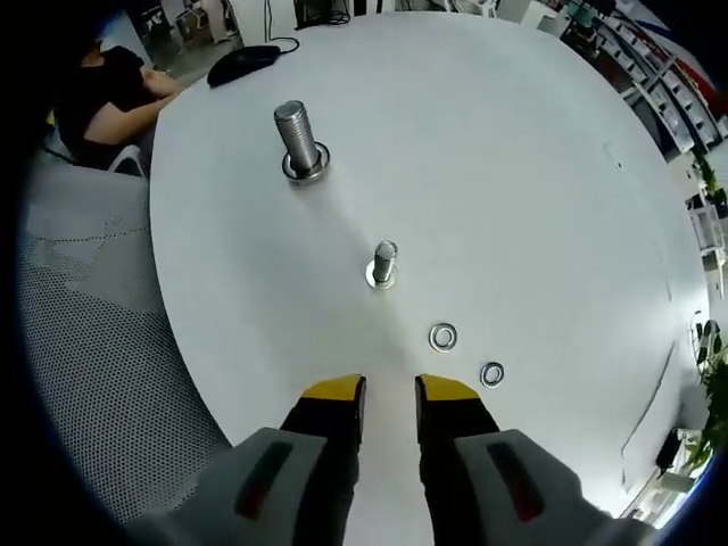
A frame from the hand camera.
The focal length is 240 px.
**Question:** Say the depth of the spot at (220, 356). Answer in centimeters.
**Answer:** 14.5

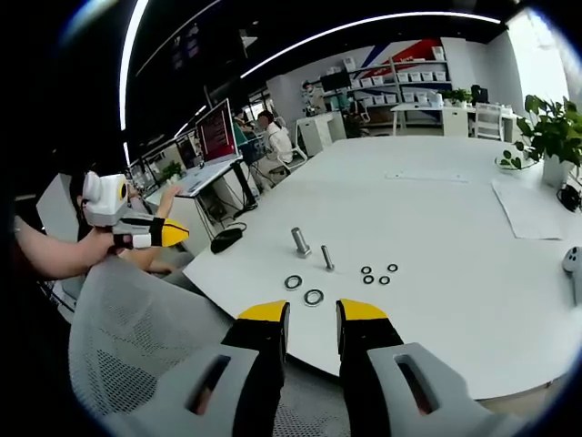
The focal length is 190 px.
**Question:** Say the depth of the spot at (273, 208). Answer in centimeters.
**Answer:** 65.9

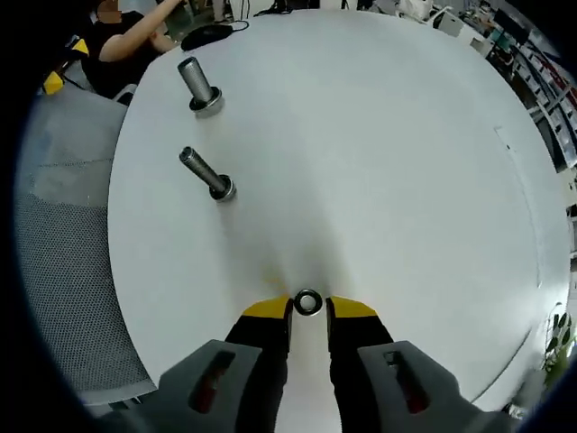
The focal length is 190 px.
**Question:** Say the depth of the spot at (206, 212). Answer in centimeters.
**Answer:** 13.6

